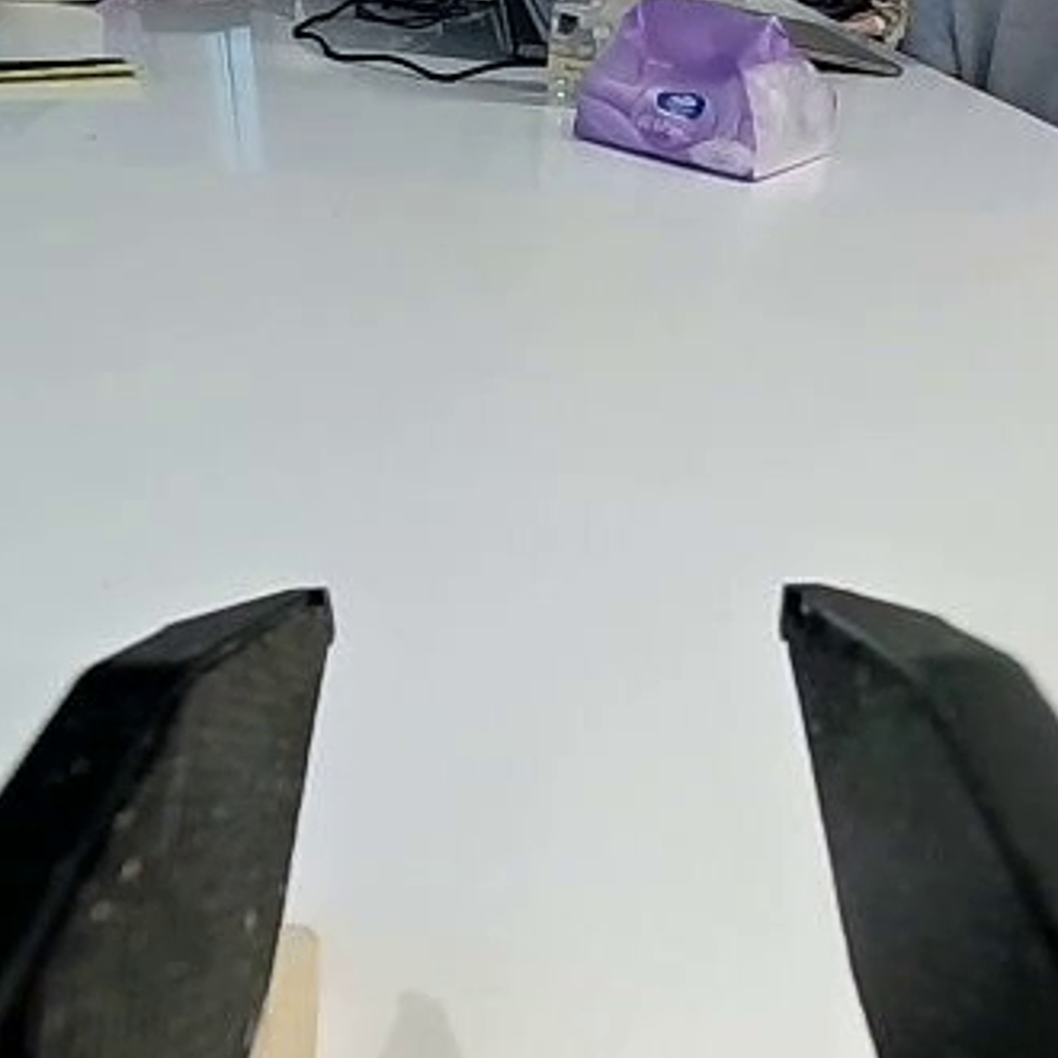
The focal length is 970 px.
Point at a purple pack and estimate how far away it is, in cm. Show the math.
Location: (697, 84)
Opposite edges: (598, 58), (834, 117)
Size in pixels = sqrt((834 - 598)^2 + (117 - 58)^2) = 243 px
Actual size ≈ 13.9 cm
Depth = focal length * actual size / size in pixels = 970 * 13.9 / 243 = 55.5 cm
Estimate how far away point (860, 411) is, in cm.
32.0
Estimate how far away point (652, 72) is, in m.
0.533
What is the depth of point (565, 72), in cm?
62.5
